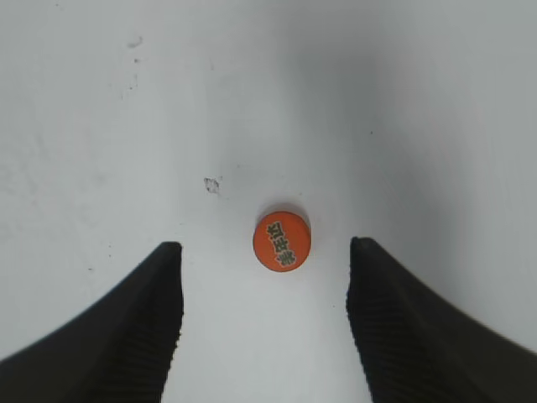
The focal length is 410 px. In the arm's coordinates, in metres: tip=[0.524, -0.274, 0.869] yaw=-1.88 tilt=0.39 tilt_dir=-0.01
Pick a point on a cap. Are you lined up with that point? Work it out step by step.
Cap: pixel (282, 241)
Going straight down, the gripper lands at: (281, 232)
Error right in the image ≈ 0.000 m
Error up in the image ≈ -0.004 m
Image right, in the arm's axes = (cos(yaw), sin(yaw)) = (cos(-1.88), sin(-1.88)) = (-0.304, -0.953)
Image up, in the arm's axes = (-sin(yaw), cos(yaw)) = (0.953, -0.304)
Move = error right × image right + error up × image up = 0.000 × (-0.304, -0.953) + (-0.004) × (0.953, -0.304) = (-0.004, 0.001) m
Goal = tip + move = (0.524, -0.274) + (-0.004, 0.001) = (0.520, -0.273) m
Distance to move = √((-0.004)² + 0.001²) = 0.004 m
Lined up (within 0.02 m)? 0.004 < 0.02, so yes
